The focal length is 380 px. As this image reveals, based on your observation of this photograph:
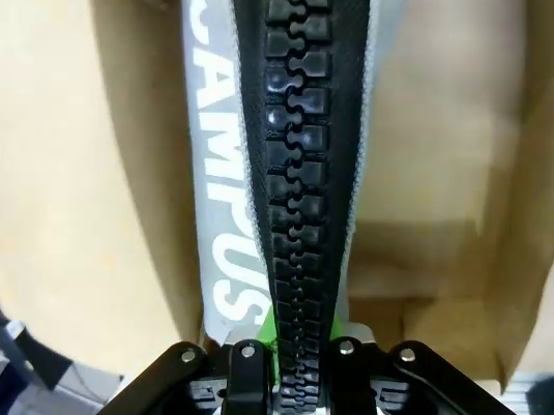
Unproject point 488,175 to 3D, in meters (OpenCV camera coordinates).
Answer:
(0.122, -0.019, 0.195)

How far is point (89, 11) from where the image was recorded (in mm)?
117

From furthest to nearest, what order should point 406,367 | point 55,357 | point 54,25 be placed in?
1. point 55,357
2. point 54,25
3. point 406,367

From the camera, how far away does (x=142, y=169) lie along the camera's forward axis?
0.160 metres

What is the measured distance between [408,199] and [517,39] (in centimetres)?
11.2

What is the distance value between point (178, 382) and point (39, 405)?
161.42 inches

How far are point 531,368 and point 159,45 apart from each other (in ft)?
1.219

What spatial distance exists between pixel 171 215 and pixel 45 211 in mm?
69

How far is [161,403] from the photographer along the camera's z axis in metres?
0.089

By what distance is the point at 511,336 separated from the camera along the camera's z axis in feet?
0.541

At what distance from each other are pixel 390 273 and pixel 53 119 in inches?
8.58

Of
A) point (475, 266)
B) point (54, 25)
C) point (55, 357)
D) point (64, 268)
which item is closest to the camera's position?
point (54, 25)

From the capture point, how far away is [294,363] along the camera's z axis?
105 mm

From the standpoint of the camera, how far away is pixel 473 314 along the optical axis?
0.223m

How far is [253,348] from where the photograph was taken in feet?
0.351

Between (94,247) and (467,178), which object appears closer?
(94,247)

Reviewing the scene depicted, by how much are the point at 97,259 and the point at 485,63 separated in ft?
0.734

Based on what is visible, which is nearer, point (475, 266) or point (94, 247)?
point (94, 247)

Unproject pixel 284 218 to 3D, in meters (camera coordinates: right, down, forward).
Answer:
(0.002, 0.002, 0.081)

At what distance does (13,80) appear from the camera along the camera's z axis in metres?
0.140

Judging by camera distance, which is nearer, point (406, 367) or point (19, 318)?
point (406, 367)

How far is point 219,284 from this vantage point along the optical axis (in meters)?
0.174

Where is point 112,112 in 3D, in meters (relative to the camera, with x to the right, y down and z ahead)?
(-0.066, -0.038, 0.137)
